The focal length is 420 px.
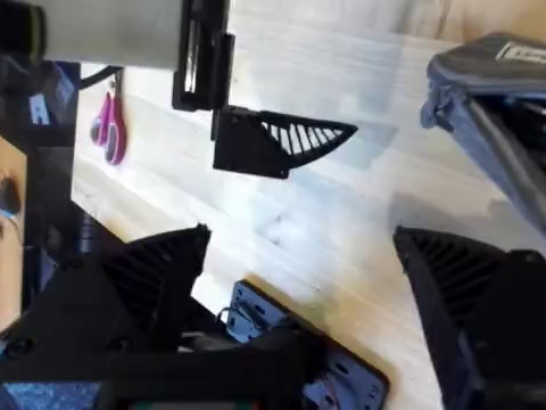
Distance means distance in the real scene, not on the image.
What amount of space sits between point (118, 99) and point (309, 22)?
0.352 metres

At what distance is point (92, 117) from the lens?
2.225 feet

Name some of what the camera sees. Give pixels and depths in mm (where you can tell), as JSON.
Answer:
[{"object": "wooden table", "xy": [315, 228], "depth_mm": 413}, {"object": "blue-grey bag", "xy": [520, 103]}]

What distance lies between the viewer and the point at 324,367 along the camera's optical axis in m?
0.413

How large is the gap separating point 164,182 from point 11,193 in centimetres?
87.8

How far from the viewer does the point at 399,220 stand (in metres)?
0.352

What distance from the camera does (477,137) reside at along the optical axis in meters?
0.224

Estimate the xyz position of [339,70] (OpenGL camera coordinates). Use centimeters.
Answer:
(6.1, 12.4, -37.6)

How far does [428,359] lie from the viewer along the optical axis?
1.143 ft

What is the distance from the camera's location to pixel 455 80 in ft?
0.741

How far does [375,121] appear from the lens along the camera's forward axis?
35.8cm

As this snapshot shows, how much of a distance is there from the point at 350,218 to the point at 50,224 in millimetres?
1151

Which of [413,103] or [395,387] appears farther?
[395,387]

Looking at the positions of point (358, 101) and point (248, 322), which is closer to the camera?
point (358, 101)

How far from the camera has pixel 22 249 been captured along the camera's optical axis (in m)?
1.262

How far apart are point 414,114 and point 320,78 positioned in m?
0.102

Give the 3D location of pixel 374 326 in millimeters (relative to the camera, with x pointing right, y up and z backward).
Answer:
(94, -112, -380)

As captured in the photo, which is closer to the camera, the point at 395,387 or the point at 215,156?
the point at 215,156
